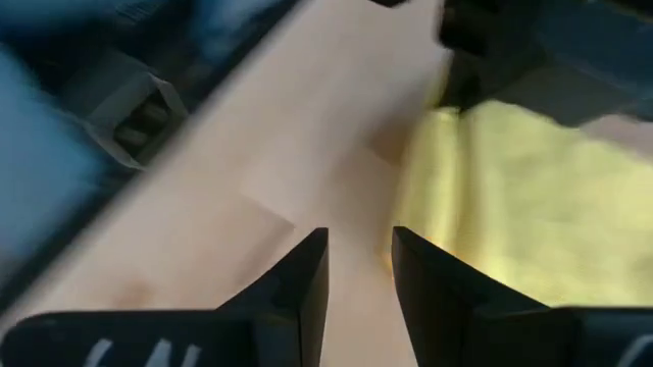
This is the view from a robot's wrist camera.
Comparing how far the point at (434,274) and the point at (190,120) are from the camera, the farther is the point at (190,120).
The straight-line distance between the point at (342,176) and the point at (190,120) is 4.3 in.
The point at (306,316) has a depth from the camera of 2.5 in.
